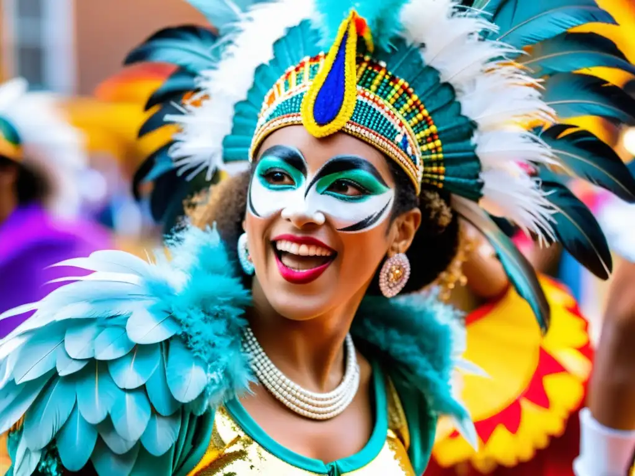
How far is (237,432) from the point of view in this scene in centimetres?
169

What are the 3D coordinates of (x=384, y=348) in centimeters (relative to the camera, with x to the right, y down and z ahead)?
(19, 31, 221)

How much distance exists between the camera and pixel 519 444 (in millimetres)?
2977

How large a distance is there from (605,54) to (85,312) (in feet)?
4.75

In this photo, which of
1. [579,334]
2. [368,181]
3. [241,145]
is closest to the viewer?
[368,181]

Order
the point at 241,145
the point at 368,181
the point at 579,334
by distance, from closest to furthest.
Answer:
the point at 368,181
the point at 241,145
the point at 579,334

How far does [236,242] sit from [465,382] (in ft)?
4.51

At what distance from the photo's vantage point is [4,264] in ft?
11.6

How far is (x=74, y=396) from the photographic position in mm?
1500

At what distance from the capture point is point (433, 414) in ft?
7.24

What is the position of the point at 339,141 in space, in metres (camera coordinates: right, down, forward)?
(0.05, -0.22, 1.75)

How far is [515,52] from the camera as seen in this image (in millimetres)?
1993

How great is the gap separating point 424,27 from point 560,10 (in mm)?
397

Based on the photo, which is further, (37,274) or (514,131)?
(37,274)

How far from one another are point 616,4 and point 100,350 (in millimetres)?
1867

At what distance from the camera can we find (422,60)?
6.18 feet

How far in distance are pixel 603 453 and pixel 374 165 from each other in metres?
1.40

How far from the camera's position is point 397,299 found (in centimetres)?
230

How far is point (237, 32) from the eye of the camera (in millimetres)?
2170

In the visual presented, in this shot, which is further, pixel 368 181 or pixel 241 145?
pixel 241 145

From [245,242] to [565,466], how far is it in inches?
74.2

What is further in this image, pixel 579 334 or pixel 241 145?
pixel 579 334

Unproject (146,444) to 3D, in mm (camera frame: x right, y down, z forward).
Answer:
(-333, 401, 1505)
